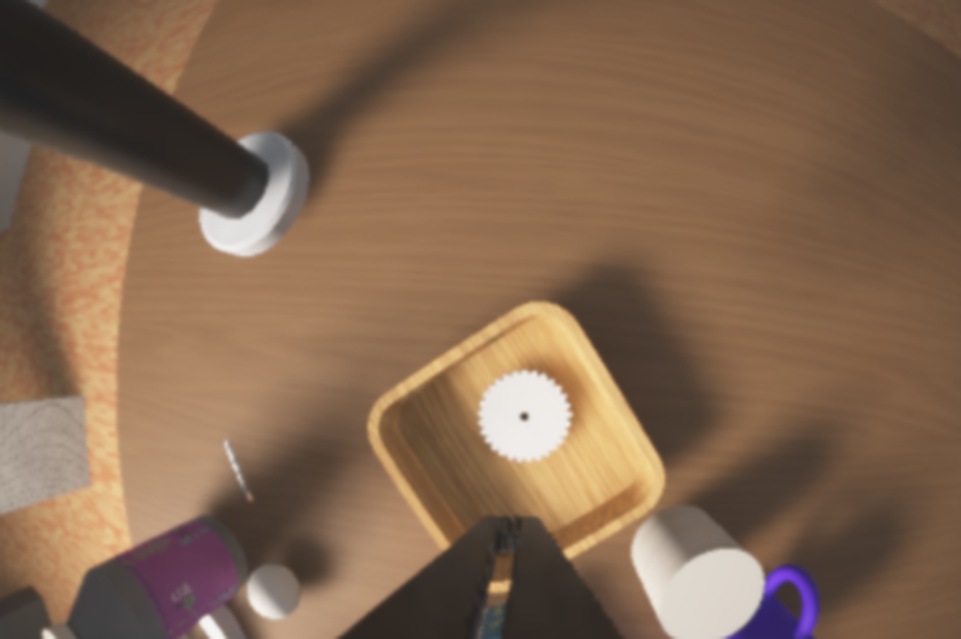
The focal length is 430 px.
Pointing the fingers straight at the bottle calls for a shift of twenty-two centimetres left and eight centimetres down.
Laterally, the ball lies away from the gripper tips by seventeen centimetres left.
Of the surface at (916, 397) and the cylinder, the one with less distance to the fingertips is the cylinder.
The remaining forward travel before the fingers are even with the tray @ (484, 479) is twelve centimetres.
